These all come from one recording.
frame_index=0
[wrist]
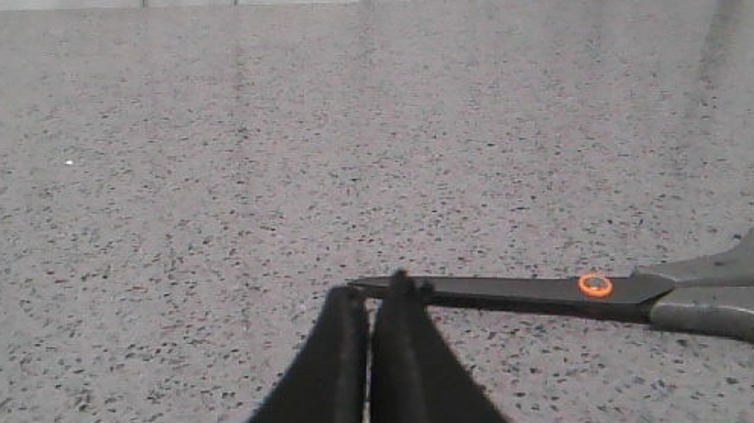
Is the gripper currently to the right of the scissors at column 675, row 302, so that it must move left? No.
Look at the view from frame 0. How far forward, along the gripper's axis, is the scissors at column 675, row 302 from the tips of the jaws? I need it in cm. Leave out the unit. 10.7
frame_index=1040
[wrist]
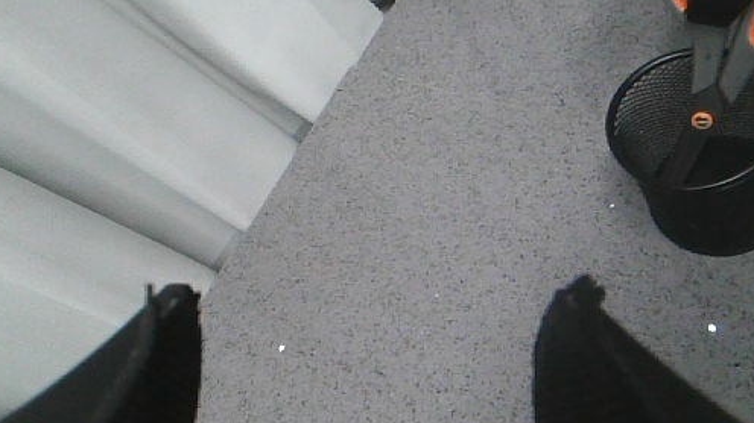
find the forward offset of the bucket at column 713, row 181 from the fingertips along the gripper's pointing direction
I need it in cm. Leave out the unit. 24.5
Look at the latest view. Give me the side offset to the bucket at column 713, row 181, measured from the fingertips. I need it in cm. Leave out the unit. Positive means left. -17.5
